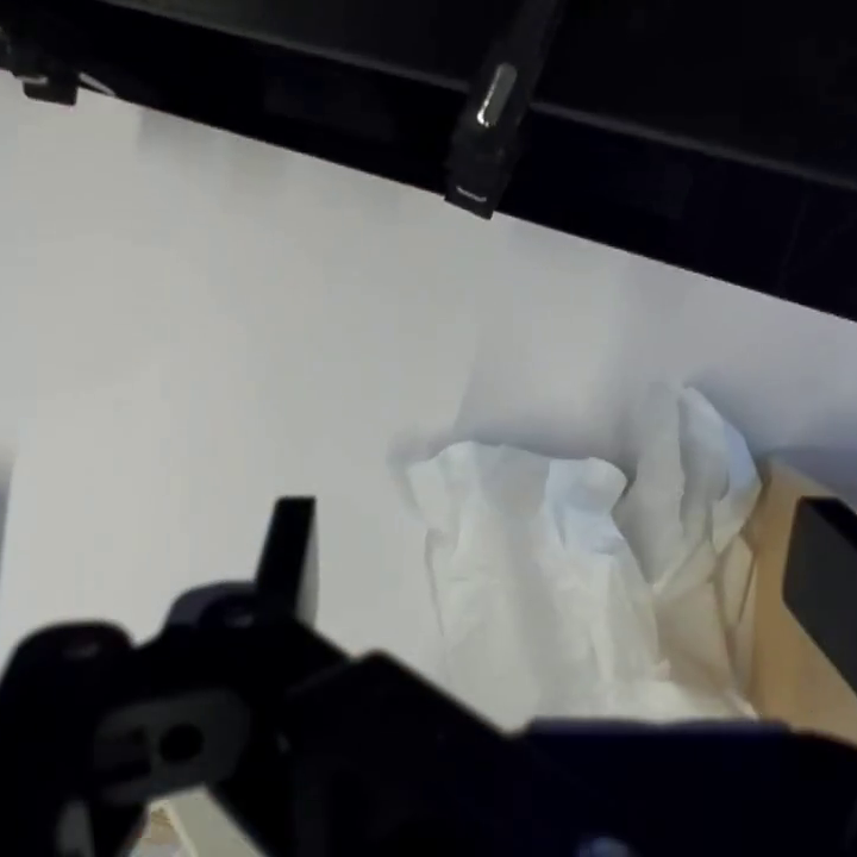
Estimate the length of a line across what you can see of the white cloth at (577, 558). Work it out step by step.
True span ~ 15.9 cm
Edge pixels: (427, 566), (747, 549)
Span in pixels = sqrt((747 - 427)**2 + (566 - 549)**2) = 320 px
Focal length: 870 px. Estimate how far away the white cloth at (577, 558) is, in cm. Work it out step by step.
Depth = focal length * true span / span in pixels = 870 * 15.9 / 320 = 43.2 cm
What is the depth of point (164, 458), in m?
0.48
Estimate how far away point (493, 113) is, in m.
0.25
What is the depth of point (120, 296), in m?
0.46
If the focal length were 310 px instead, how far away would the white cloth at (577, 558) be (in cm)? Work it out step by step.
Depth = focal length * true span / span in pixels = 310 * 15.9 / 320 = 15.4 cm
